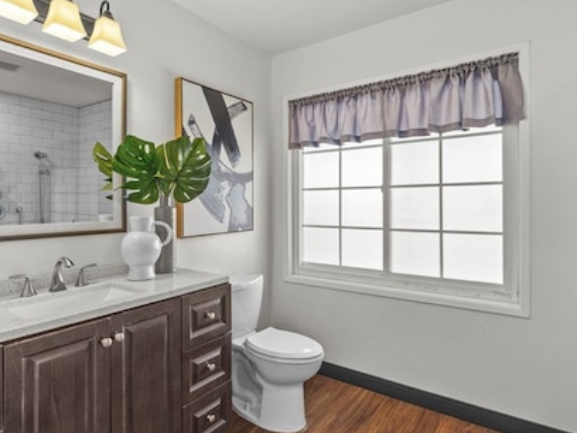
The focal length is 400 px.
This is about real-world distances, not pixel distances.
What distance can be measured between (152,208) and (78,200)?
402mm

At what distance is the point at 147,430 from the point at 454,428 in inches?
64.1

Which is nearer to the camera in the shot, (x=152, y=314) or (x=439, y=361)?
(x=152, y=314)

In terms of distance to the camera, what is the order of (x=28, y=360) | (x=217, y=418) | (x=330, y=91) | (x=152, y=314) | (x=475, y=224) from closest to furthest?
(x=28, y=360) < (x=152, y=314) < (x=217, y=418) < (x=475, y=224) < (x=330, y=91)

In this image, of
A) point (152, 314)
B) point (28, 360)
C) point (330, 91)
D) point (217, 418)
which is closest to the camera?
point (28, 360)

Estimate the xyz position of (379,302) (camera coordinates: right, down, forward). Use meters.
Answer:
(0.59, 0.55, 2.60)

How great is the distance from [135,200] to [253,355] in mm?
1045

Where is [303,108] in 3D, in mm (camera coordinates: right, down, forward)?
(108, -793, 2901)

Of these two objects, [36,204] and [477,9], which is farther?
[477,9]

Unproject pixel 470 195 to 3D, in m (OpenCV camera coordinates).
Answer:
(1.06, -0.12, 2.33)

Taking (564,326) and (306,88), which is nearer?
(564,326)

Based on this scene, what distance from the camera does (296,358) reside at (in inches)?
83.4

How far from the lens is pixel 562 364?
6.70 ft

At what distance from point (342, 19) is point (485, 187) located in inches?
53.6

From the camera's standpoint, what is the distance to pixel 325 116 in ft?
9.18

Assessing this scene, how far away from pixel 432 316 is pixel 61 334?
193 centimetres

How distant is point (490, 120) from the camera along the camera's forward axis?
7.10 ft

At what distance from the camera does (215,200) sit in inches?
102

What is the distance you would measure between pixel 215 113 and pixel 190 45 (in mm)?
430

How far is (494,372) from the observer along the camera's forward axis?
222 cm

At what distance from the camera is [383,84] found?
8.29 ft

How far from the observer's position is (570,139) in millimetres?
1996

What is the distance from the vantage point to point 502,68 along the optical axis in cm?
213
